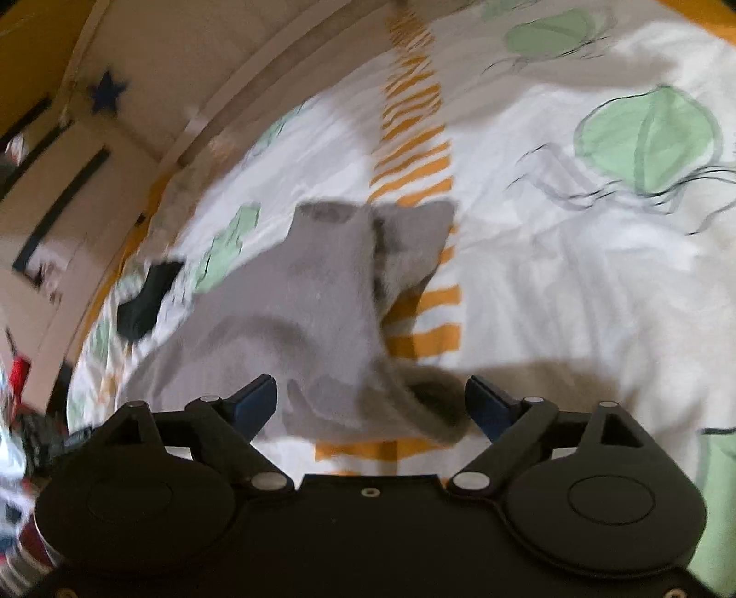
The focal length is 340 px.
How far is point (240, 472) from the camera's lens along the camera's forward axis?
5.8 cm

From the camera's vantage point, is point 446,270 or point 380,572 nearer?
point 380,572

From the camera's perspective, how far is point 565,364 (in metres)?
0.132

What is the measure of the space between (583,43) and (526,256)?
0.300m

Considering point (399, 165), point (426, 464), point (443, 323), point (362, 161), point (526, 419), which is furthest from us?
point (362, 161)

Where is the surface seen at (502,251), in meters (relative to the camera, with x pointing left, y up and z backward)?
(-0.078, 0.031, -0.195)

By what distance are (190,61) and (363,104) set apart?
100.9 cm

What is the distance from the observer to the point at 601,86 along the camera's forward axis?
0.657 feet

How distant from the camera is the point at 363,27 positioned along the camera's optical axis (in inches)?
31.72

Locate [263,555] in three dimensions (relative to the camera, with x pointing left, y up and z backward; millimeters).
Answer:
(16, -37, -38)

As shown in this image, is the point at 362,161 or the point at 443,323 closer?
the point at 443,323

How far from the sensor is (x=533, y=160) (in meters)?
0.210

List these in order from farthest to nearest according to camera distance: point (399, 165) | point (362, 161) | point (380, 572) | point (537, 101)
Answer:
1. point (362, 161)
2. point (399, 165)
3. point (537, 101)
4. point (380, 572)

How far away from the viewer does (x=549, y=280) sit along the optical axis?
0.524 feet

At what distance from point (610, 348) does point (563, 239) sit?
7.4 cm

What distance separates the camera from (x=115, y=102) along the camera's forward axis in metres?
1.036

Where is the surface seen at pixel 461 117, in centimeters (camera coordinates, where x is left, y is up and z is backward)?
(-9.1, 18.9, -30.5)

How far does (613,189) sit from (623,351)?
0.096 metres

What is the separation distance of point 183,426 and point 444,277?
0.177 meters

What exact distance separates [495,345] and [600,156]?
14.1 cm

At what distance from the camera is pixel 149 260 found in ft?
3.129

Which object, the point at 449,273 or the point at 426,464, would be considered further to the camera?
the point at 449,273

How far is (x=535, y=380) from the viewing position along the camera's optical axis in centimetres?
14.0
